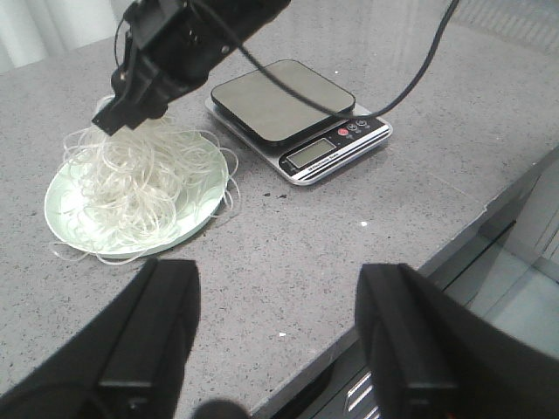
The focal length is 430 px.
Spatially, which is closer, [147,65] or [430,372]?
[430,372]

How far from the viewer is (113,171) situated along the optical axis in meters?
0.39

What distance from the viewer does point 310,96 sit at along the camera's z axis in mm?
518

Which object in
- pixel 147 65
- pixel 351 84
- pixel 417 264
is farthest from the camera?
pixel 351 84

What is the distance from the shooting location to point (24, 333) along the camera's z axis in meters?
0.35

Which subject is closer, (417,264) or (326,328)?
(326,328)

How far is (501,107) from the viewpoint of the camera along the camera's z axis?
0.55 meters

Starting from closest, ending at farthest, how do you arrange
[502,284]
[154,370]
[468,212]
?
[154,370]
[468,212]
[502,284]

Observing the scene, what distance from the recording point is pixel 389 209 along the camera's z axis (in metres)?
0.43

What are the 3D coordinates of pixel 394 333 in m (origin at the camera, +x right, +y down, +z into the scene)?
(0.023, 0.029, 0.088)

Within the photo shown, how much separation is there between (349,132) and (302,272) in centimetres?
18.6

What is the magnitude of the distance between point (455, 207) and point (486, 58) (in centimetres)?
32.0

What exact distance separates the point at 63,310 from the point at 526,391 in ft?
1.24

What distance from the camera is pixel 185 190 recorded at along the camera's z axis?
0.43 m

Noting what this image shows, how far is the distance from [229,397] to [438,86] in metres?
0.47

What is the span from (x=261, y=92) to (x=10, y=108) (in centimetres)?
35.1

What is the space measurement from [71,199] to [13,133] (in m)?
0.18

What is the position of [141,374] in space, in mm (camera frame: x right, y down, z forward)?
(-24, 32, 74)

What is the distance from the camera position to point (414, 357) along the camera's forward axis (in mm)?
82

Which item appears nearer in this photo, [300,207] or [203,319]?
[203,319]

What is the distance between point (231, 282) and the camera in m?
0.38

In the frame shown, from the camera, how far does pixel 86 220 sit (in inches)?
16.31

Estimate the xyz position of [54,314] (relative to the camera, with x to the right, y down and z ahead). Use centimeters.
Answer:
(-18.9, 10.4, 36.2)
